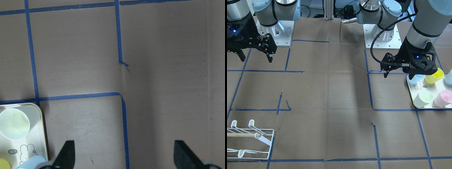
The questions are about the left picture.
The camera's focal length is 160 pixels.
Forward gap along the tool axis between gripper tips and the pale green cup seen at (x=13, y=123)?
26.2 cm
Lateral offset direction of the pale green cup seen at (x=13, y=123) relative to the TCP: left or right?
left
